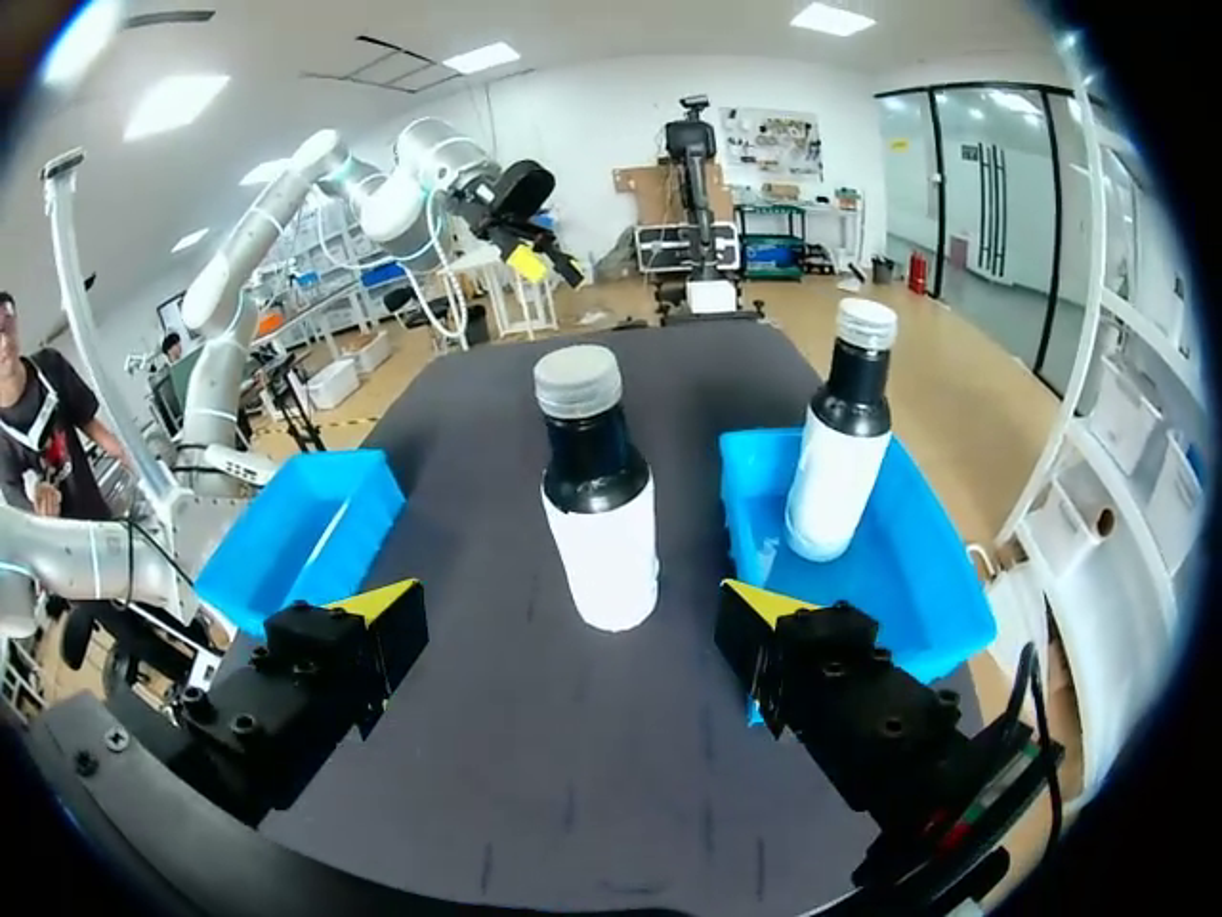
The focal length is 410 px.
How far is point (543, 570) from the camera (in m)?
0.331
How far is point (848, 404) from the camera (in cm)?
21.5
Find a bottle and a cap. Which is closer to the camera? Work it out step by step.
Bottle: pixel (846, 438), depth ~ 21.9 cm
Cap: pixel (579, 383), depth ~ 17.4 cm
Depths: 17.4 < 21.9
Answer: cap
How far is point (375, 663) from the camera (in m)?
0.073
